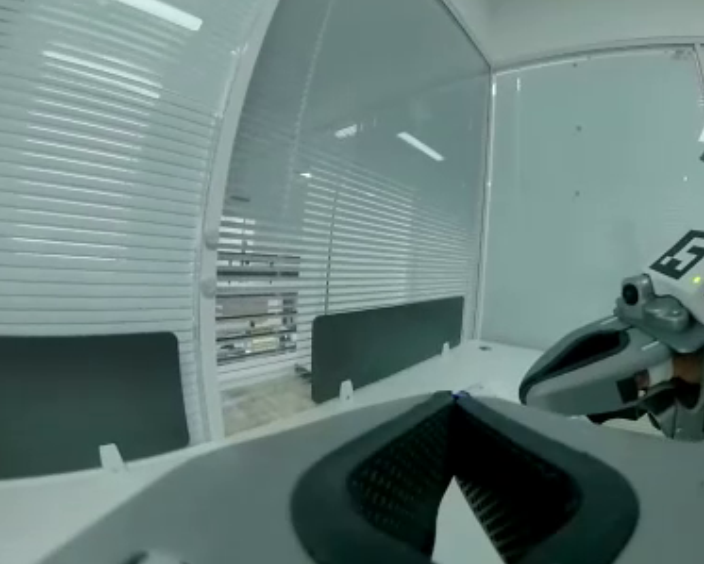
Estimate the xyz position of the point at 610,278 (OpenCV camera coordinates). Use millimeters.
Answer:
(1073, 6, 880)

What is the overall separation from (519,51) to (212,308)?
71.81 inches

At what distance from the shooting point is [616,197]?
83.6 centimetres

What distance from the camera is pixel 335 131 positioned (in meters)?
0.76

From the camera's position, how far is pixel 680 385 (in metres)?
0.13

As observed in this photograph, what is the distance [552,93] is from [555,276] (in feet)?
3.14

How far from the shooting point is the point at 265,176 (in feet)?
2.18

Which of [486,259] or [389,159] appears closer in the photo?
[389,159]

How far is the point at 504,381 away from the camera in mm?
855

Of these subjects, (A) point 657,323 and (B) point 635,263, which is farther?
(B) point 635,263

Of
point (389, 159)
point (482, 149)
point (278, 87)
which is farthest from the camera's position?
point (482, 149)

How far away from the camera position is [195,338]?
58.9cm

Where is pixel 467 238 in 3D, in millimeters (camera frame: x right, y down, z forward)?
(526, -202, 1241)

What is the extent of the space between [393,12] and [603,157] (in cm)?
108.9

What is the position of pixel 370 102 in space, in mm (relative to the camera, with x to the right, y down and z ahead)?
(30, -561, 815)

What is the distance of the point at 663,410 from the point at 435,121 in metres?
1.17

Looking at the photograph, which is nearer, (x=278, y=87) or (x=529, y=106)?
(x=278, y=87)

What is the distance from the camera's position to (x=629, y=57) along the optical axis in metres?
0.68

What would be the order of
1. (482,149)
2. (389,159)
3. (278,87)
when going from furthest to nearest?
1. (482,149)
2. (389,159)
3. (278,87)

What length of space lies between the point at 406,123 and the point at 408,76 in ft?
0.64

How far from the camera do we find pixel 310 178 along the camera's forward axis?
2.414ft

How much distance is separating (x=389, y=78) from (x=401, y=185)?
1.253 ft

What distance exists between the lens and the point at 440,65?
1.00m
